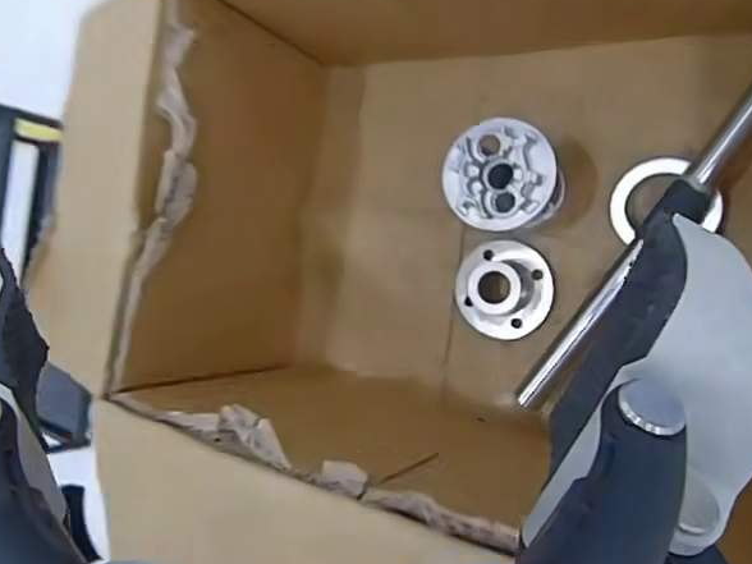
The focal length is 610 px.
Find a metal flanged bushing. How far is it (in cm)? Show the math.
Location: (501, 285)
Edge pixels: (455, 290), (554, 290)
Apparent size = 554 - 455 = 99 px
Actual size: about 5.7 cm
Distance = focal length * actual size / apparent size = 610 * 5.7 / 99 = 35.1 cm
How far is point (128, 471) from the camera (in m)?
0.300
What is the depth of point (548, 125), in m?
0.356
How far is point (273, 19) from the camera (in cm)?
36.0
